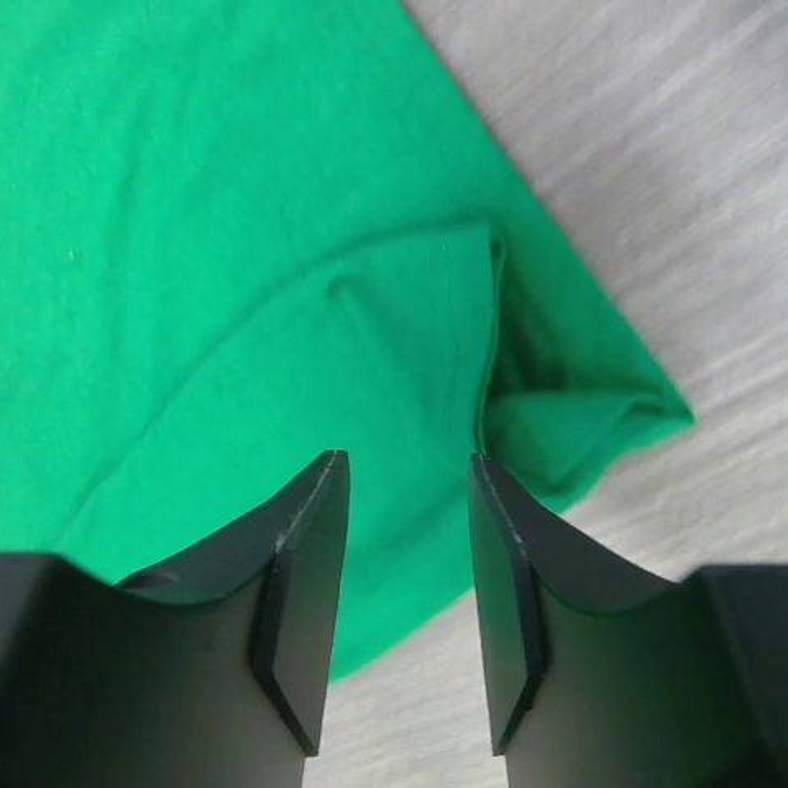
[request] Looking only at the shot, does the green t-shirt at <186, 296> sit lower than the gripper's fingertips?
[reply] No.
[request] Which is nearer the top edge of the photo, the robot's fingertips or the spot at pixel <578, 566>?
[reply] The robot's fingertips.
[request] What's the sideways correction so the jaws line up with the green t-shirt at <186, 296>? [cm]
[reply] 8.7 cm left.
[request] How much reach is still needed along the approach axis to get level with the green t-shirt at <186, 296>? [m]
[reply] 0.106 m.
